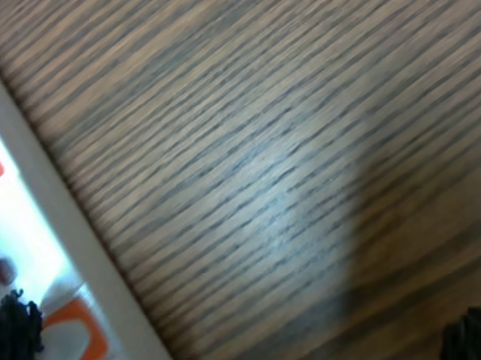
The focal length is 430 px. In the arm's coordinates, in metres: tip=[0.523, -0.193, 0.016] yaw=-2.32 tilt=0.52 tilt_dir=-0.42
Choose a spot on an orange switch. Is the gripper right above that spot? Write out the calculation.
Orange switch: at (68, 330)
Spot straight below the gripper: (270, 301)
Error right in the image ≈ -0.048 m
Error up in the image ≈ -0.005 m
Image right, in the arm's axes = (cos(yaw), sin(yaw)) = (cos(-2.32), sin(-2.32)) = (-0.681, -0.732)
Image up, in the arm's axes = (-sin(yaw), cos(yaw)) = (0.732, -0.681)
Move = error right · image right + error up · image up = -0.048 · (-0.681, -0.732) + (-0.005) · (0.732, -0.681) = (0.029, 0.039) m
Target = tip + move = (0.523, -0.193) + (0.029, 0.039) = (0.552, -0.154) m
Distance to move = √(0.029² + 0.039²) = 0.049 m
Lined up (within 0.02 m)? 0.049 ≥ 0.02, so no
